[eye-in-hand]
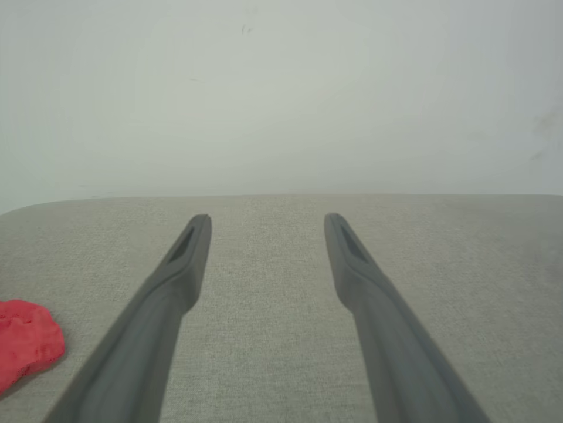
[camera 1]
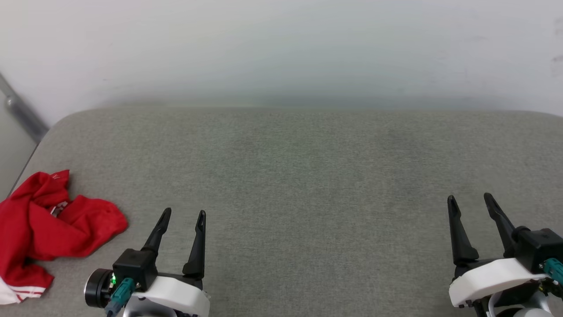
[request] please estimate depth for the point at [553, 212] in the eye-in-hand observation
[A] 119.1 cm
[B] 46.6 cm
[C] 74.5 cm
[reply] B
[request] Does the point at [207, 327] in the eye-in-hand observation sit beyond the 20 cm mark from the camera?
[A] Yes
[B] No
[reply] A
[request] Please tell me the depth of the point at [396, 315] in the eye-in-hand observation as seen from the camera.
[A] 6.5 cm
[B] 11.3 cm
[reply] A
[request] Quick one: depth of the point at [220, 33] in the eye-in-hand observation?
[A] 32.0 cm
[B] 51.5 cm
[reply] B
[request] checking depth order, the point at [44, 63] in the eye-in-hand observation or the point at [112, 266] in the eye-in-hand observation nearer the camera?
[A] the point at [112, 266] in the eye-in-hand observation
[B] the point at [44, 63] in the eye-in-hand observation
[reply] A
